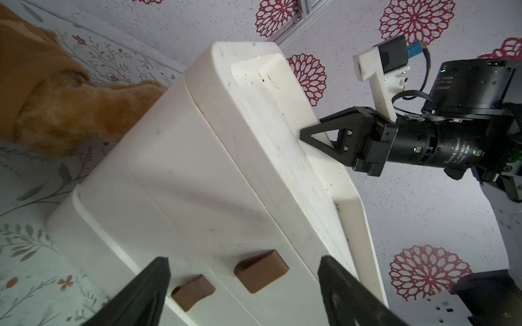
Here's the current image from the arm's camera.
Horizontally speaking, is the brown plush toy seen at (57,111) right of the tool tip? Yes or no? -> no
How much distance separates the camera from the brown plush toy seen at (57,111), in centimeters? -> 18.0
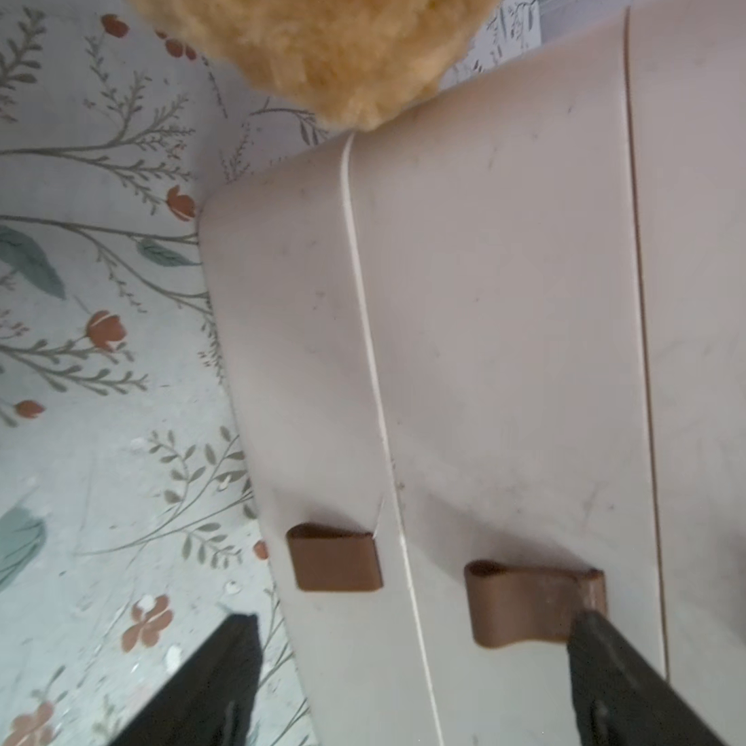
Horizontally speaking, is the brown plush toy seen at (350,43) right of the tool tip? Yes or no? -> no
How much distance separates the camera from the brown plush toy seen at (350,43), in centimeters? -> 9.3
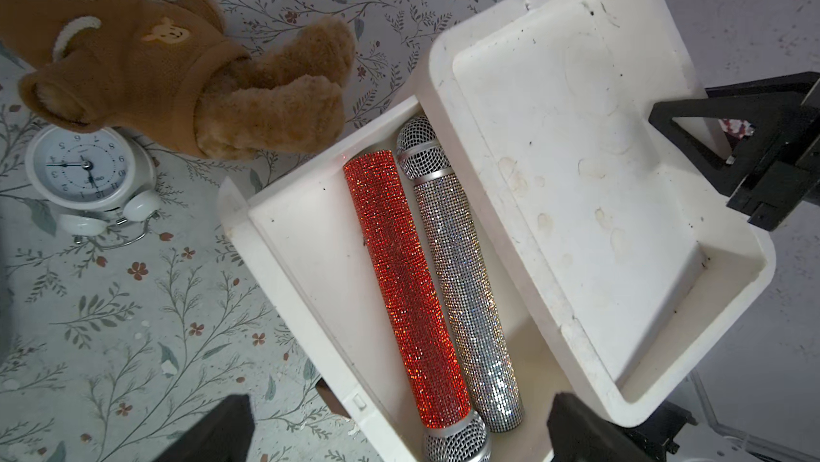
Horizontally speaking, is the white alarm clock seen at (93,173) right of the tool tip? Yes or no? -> no
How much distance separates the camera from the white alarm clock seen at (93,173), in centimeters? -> 28.8
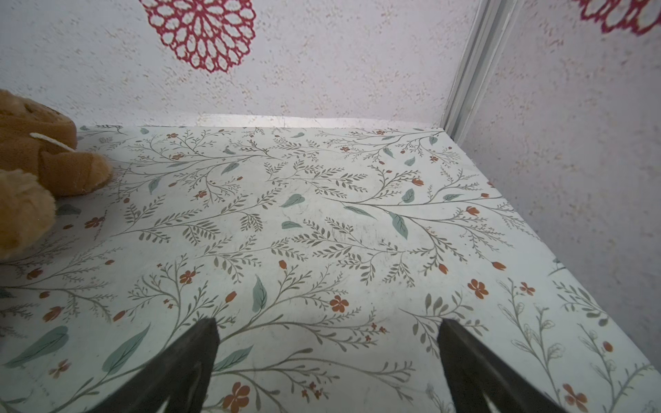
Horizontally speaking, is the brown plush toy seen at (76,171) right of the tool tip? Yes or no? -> no
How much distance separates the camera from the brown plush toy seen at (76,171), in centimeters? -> 27.5
